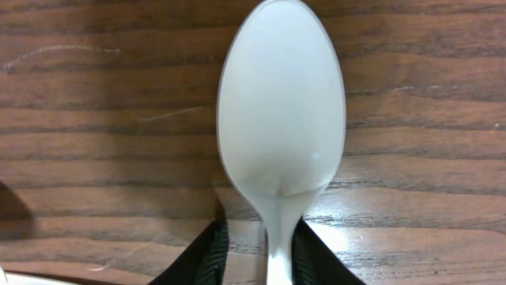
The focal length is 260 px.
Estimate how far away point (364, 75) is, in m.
0.079
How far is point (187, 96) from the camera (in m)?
0.081
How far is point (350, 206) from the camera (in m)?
0.095
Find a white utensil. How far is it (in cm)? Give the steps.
Pixel: (281, 118)
Edges: (219, 142), (343, 142)
Apparent size = 343 − 219 = 124 px
Real size ≈ 4.0 cm
Depth = focal length × real size ÷ apparent size = 260 × 4.0 ÷ 124 = 8.4 cm
